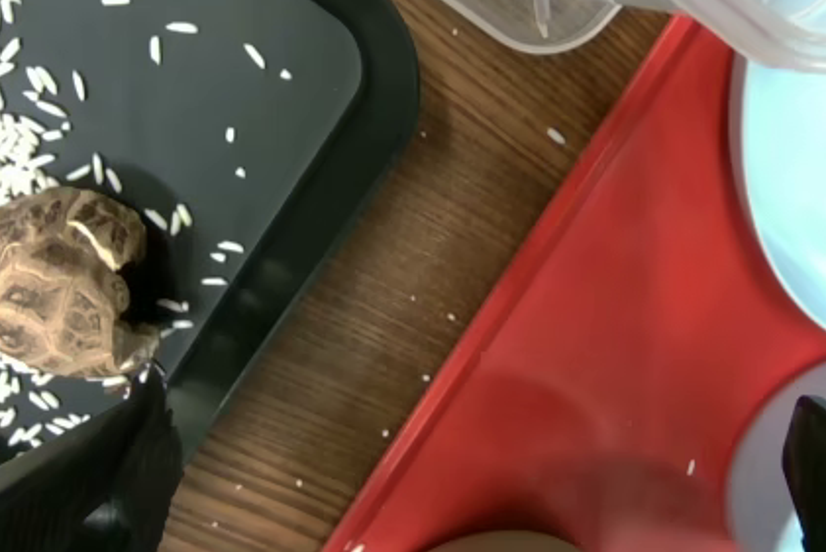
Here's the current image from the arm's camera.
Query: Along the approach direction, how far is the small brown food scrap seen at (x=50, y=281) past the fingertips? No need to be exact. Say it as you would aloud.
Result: forty-seven millimetres
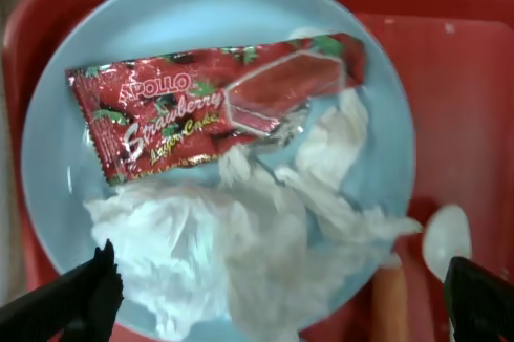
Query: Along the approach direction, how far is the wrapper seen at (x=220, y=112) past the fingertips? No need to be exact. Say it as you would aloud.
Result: ninety-four millimetres
